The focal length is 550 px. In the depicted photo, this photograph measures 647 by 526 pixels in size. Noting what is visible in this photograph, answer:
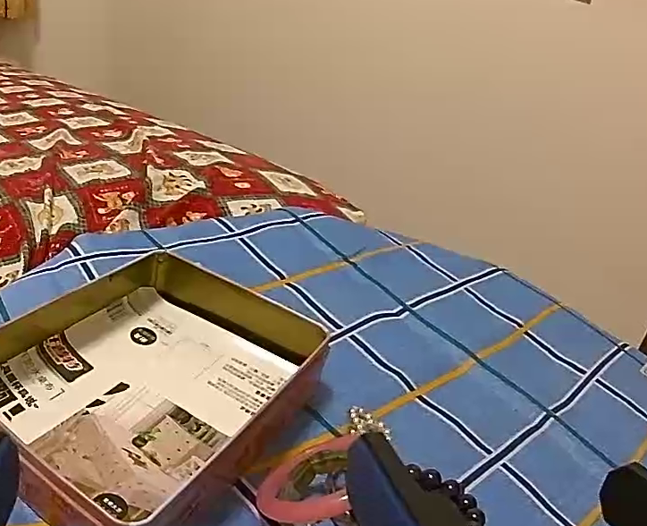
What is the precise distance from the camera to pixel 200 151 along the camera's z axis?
0.806m

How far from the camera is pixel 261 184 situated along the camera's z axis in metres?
0.712

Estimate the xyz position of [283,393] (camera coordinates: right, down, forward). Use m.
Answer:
(-0.021, 0.071, 0.296)

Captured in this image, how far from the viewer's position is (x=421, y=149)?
152.5cm

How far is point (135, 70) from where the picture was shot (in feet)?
7.376

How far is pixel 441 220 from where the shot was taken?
5.056 feet

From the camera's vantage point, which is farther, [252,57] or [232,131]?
[232,131]

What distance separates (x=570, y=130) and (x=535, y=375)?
40.04 inches

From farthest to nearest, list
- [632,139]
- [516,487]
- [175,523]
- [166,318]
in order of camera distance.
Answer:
[632,139] → [166,318] → [516,487] → [175,523]

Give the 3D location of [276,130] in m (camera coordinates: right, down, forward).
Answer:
(-0.148, -0.451, 1.836)

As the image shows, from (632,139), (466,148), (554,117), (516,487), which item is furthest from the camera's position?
(466,148)

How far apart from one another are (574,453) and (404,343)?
0.162 m

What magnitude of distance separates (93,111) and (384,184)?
0.915 metres

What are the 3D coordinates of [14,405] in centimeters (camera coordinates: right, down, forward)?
(-17.5, 8.3, 27.3)

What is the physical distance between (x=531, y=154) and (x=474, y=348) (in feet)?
3.375

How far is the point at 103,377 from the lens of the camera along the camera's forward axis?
32.1cm

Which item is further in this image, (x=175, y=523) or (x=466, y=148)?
(x=466, y=148)

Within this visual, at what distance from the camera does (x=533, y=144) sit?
4.314 ft

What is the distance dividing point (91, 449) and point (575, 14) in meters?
1.354

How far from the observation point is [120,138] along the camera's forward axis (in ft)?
2.630

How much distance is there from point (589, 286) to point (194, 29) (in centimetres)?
163.0

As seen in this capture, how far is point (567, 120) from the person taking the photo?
4.063ft

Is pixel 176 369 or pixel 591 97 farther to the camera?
pixel 591 97
